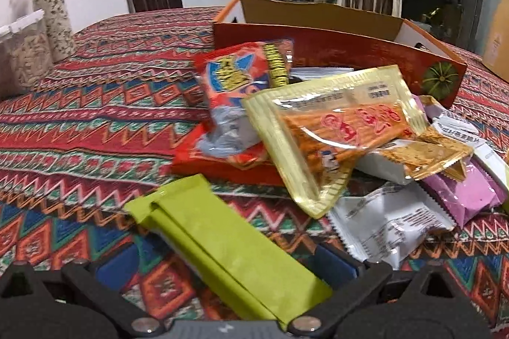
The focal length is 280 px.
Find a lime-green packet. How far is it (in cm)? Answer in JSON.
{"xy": [224, 244], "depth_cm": 14.1}
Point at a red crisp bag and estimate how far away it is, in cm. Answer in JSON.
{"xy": [231, 93], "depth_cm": 21.8}
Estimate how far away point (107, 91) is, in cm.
31.7
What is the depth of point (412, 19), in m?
2.589
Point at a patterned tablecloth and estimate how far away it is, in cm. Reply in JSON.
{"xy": [84, 137], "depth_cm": 24.5}
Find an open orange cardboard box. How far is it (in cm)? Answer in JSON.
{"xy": [342, 45], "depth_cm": 26.2}
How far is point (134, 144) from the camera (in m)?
0.239
